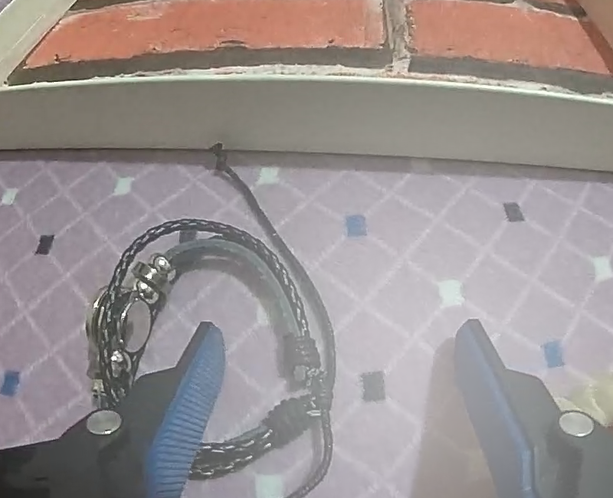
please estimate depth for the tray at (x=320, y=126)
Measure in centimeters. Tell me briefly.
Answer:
The depth is 15.6 centimetres.
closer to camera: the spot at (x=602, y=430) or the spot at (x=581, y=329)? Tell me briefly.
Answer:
Closer: the spot at (x=602, y=430)
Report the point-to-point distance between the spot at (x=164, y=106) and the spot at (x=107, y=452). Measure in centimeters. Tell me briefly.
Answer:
It comes to 12.0 centimetres.
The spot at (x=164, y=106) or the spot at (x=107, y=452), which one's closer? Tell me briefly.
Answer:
The spot at (x=107, y=452) is in front.
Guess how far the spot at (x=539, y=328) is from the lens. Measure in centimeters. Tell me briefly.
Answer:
Depth: 12.6 centimetres.
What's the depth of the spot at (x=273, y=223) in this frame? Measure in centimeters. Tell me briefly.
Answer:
Its depth is about 15.1 centimetres.
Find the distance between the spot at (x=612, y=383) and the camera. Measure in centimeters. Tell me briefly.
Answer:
Estimated at 9.3 centimetres.
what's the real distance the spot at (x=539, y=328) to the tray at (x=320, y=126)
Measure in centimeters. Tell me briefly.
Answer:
Just about 9.6 centimetres.
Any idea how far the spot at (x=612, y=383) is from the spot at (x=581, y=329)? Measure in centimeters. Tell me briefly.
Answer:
The distance is about 3.3 centimetres.
